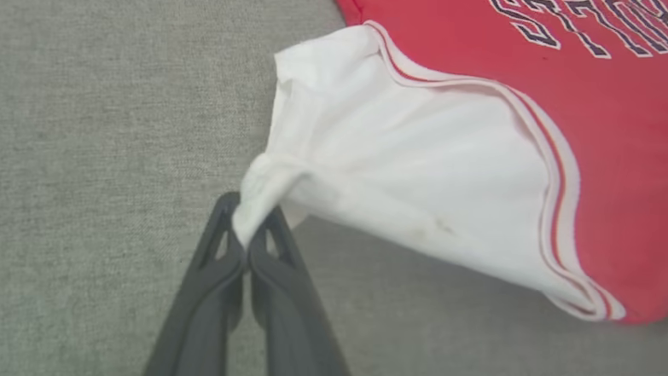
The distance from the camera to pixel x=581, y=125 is 8.9 inches.
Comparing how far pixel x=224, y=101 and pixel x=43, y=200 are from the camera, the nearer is pixel x=43, y=200.
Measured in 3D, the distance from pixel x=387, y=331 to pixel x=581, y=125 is 5.8 inches.
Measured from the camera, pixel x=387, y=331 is 6.3 inches away.
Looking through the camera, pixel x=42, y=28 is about 6.7 inches away.
